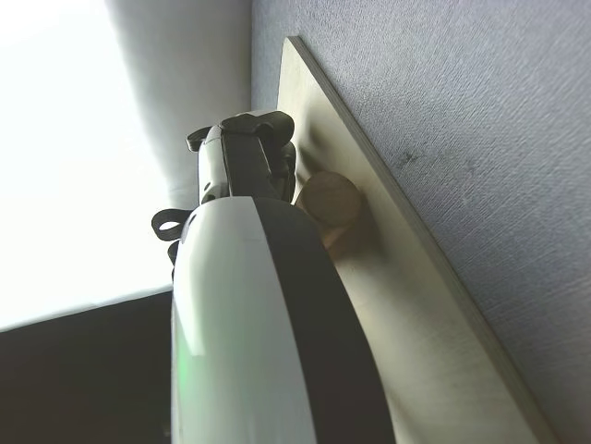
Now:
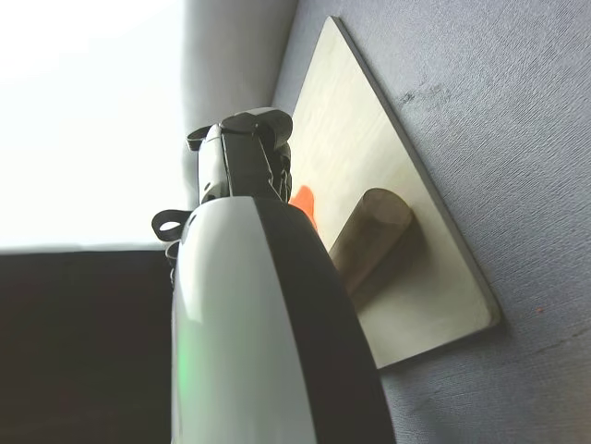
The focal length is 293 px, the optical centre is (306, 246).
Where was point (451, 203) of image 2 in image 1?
[493, 320]
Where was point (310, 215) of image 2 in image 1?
hidden
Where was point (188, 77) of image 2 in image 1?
[151, 125]
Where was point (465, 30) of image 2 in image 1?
[486, 67]
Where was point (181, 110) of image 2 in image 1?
[154, 160]
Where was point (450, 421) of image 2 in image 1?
out of view
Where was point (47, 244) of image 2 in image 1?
[64, 308]
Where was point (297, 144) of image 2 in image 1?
hidden
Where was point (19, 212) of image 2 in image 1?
[27, 287]
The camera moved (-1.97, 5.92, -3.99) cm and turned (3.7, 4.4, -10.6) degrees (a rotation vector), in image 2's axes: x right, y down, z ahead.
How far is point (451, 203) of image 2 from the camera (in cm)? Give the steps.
Same point in image 1: (493, 320)
Lens distortion: small
Without the rotation = (493, 320) rotated by (-3.7, -4.4, 10.6) degrees = (449, 367)
Shift in y = 367 − 203 = 164 px
Pixels from centre = 367 − 246 = 121 px
Depth = (focal length × move down − pixels from centre × move ahead) / shift = (293 × 5.92 − 121 × (-3.99)) / 164 = (1734.56 − (-482.79)) / 164 = 2217.35 / 164 = 13.5 cm
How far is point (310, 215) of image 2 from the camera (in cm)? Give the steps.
Same point in image 1: hidden, so can't triangulate
Depth by eye ≈ 25.5 cm
